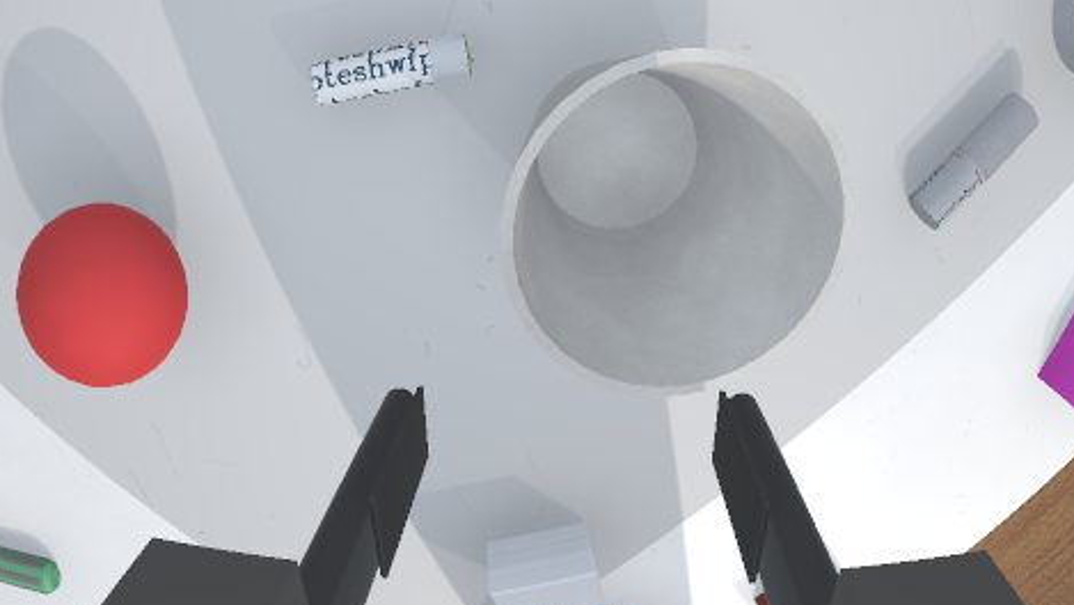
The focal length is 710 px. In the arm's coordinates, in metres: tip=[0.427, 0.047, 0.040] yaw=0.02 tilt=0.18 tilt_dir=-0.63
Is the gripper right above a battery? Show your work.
Battery: pixel (392, 69)
Going straight down, the gripper lands at: (523, 219)
Offset right in the picture ≈ -0.036 m
Offset up in the picture ≈ 0.034 m
Picture right, in the arm's axes = (cos(yaw), sin(yaw)) = (cos(0.02), sin(0.02)) = (1.000, 0.020)
Picture up, in the arm's axes = (-sin(yaw), cos(yaw)) = (-0.020, 1.000)
Move = offset right × picture right + offset up × picture up = -0.036 × (1.000, 0.020) + 0.034 × (-0.020, 1.000) = (-0.037, 0.033) m
Target = tip + move = (0.427, 0.047) + (-0.037, 0.033) = (0.390, 0.080) m
Distance to move = √((-0.037)² + 0.033²) = 0.050 m
Lined up (within 0.02 m)? 0.050 ≥ 0.02, so no
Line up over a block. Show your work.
Block: pixel (543, 574)
Going straight down, the gripper lands at: (523, 219)
Offset right in the picture ≈ 0.008 m
Offset up in the picture ≈ -0.168 m
Picture right, in the arm's axes = (cos(yaw), sin(yaw)) = (cos(0.02), sin(0.02)) = (1.000, 0.020)
Picture up, in the arm's axes = (-sin(yaw), cos(yaw)) = (-0.020, 1.000)
Move = offset right × picture right + offset up × picture up = 0.008 × (1.000, 0.020) + (-0.168) × (-0.020, 1.000) = (0.011, -0.168) m
Target = tip + move = (0.427, 0.047) + (0.011, -0.168) = (0.438, -0.121) m
Distance to move = √(0.011² + (-0.168)²) = 0.168 m
Already lined up (within 0.02 m)? 0.168 ≥ 0.02, so no
